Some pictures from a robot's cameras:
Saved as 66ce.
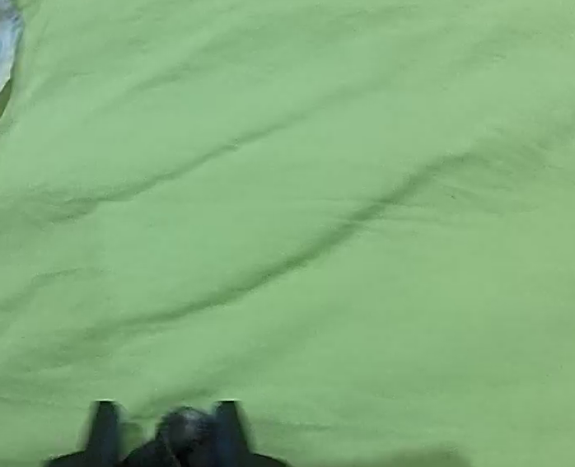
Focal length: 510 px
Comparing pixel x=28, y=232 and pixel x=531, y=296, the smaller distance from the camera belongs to pixel x=531, y=296.
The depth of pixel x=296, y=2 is 16 cm.
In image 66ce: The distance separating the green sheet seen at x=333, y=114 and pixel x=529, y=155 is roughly 6 cm.
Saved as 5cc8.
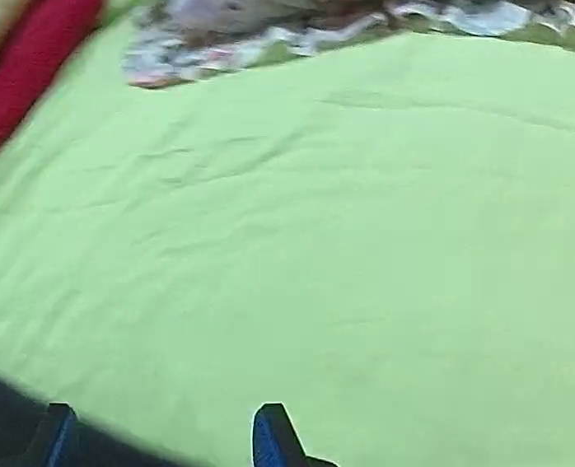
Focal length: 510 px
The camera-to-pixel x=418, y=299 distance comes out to 20 cm.
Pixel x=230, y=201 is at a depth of 27 cm.
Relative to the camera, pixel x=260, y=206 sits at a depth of 26 cm.
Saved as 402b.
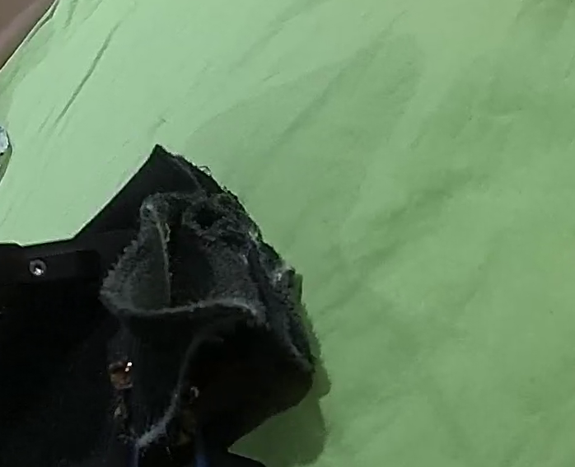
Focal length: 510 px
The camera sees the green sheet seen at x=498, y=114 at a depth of 12 cm.
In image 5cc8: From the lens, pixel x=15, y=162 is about 39 cm away.
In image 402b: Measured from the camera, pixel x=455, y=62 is 13 cm away.
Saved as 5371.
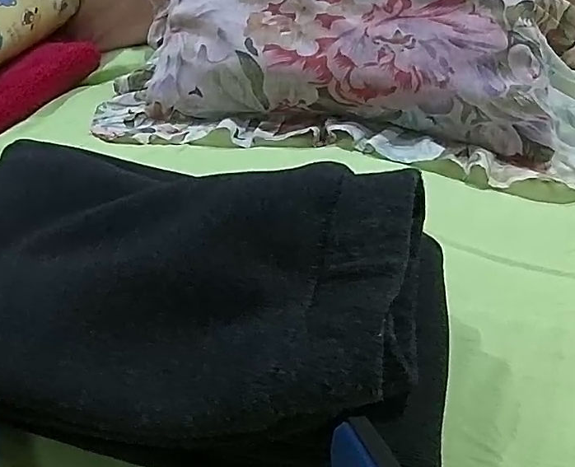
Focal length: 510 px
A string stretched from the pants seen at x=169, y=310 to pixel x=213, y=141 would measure 26 cm.
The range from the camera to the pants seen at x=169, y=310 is 16 cm.
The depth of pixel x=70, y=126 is 47 cm.
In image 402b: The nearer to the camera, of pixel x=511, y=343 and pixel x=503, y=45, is pixel x=511, y=343.
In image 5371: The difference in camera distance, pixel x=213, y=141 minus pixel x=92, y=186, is 18 cm.
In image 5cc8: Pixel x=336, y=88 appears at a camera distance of 30 cm.
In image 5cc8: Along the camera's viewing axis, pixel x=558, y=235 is 19 cm out.
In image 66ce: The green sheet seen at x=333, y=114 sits 15 cm from the camera.
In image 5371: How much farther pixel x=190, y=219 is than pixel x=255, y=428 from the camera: 5 cm.
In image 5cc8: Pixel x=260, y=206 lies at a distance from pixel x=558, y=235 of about 14 cm.
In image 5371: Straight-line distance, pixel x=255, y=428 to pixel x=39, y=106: 52 cm.
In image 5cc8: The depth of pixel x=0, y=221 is 34 cm.
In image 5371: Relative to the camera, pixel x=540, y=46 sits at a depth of 35 cm.
